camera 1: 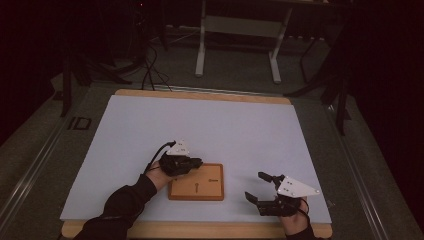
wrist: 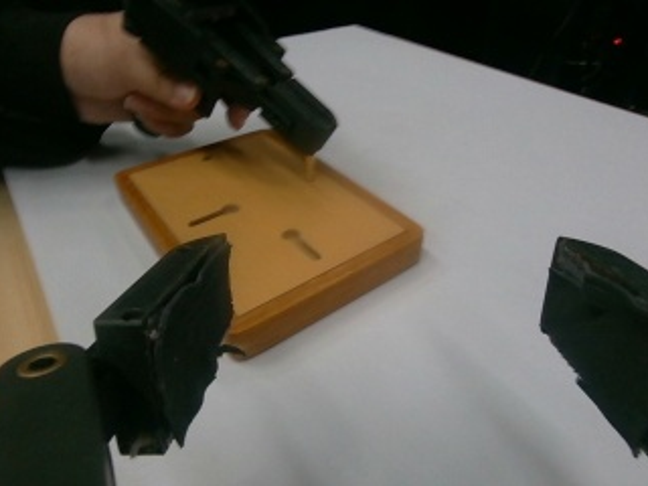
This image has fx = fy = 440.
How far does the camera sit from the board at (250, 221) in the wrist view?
roughly 0.249 m
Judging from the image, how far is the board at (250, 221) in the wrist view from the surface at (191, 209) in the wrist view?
roughly 0.038 m
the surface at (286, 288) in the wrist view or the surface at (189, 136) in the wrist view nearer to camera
the surface at (286, 288) in the wrist view
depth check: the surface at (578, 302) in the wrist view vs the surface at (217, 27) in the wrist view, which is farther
the surface at (217, 27) in the wrist view
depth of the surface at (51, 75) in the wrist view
roughly 0.285 m
